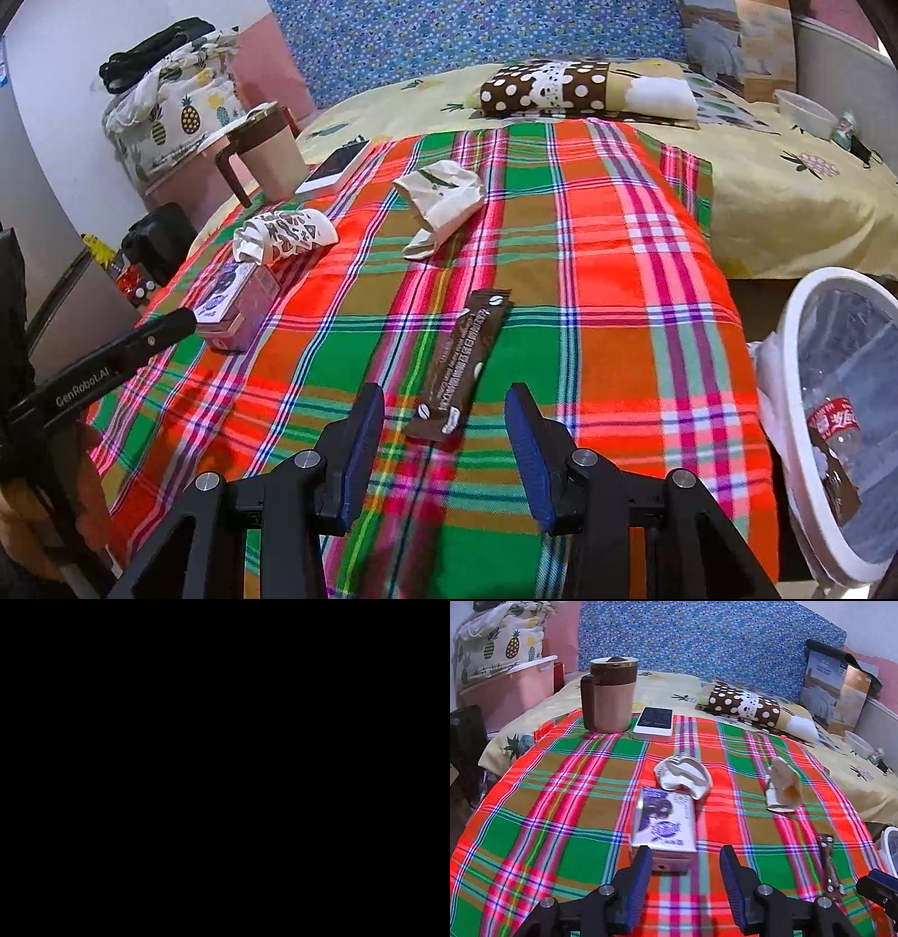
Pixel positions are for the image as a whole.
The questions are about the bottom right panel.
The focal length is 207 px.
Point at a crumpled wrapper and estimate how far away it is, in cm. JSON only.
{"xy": [684, 774], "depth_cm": 19.6}
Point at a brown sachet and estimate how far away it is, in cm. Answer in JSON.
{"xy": [831, 863], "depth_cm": 19.5}
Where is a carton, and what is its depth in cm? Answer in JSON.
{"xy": [663, 827], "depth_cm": 16.4}
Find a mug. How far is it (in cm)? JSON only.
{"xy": [609, 694], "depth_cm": 29.1}
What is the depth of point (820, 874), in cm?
19.0
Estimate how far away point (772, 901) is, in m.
0.067
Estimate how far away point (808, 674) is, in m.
1.074
